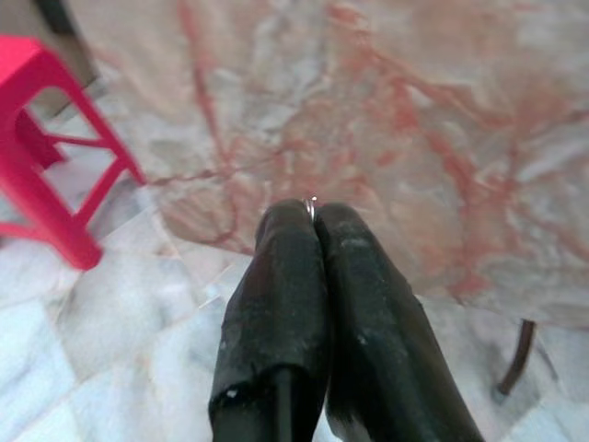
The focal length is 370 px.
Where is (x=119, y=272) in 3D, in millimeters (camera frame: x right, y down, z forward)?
(-421, 138, 905)

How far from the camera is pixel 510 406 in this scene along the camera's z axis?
69.0 cm

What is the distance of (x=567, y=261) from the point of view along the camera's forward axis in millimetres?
410

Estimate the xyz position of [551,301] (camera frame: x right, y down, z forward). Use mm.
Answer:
(333, 110, 464)

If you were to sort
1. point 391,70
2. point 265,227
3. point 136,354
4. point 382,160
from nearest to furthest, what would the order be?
point 265,227
point 391,70
point 382,160
point 136,354

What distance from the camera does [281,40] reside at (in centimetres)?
32.0

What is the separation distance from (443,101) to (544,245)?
215 millimetres

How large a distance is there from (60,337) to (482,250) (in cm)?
86.4

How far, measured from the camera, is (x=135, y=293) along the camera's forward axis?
870 millimetres

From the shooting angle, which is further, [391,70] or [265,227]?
[391,70]

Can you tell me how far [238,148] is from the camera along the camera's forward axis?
1.387 feet

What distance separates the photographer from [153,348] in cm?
79.6

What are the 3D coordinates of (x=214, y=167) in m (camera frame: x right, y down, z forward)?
(-0.094, -0.060, 0.456)

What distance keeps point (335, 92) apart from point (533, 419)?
2.365ft

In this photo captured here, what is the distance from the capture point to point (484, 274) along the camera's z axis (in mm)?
462

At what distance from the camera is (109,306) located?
855 millimetres

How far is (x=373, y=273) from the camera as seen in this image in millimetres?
64

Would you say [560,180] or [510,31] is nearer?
[510,31]

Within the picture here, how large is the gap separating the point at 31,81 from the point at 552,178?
93.6 cm

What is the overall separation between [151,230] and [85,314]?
25.1 centimetres

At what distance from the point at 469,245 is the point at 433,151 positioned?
143mm

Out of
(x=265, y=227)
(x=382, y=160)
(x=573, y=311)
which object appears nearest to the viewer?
(x=265, y=227)

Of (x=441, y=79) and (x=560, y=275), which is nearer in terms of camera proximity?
(x=441, y=79)
